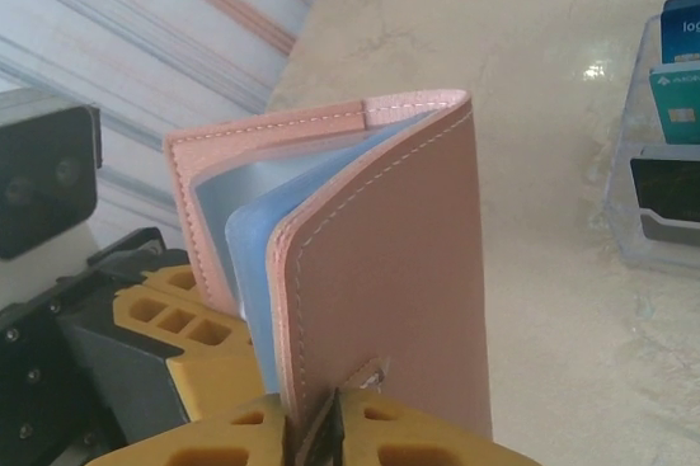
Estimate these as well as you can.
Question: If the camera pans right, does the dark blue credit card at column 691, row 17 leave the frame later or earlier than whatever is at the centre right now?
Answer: later

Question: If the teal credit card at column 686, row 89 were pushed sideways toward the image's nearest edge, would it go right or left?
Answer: right

